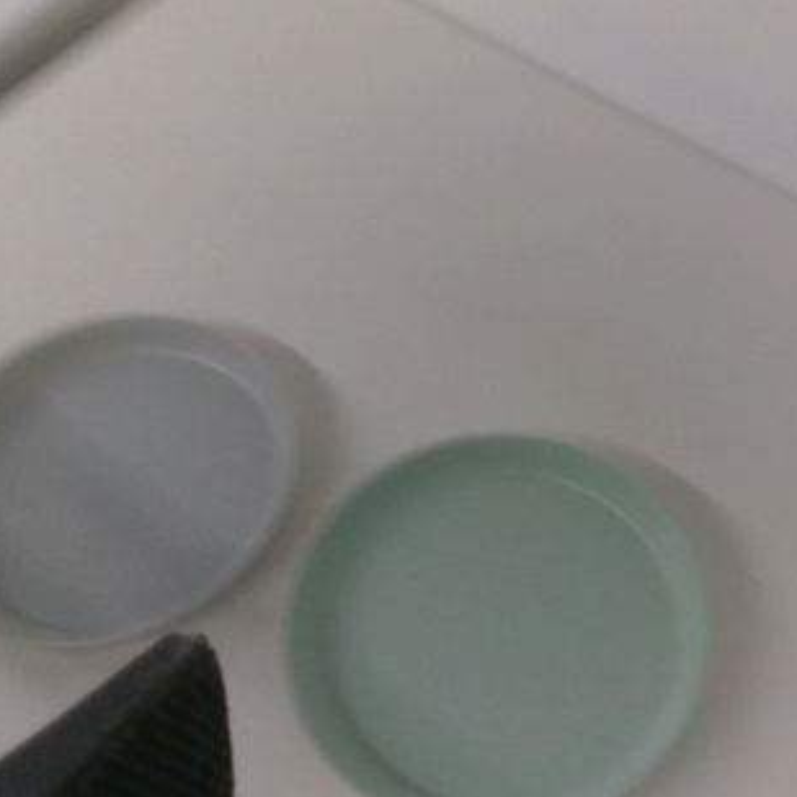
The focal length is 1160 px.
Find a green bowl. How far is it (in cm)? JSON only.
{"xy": [501, 628], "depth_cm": 52.2}
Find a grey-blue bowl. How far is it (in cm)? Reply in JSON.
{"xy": [117, 475], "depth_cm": 58.1}
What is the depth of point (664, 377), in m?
0.596
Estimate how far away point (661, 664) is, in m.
0.507
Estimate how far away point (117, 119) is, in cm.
73.0
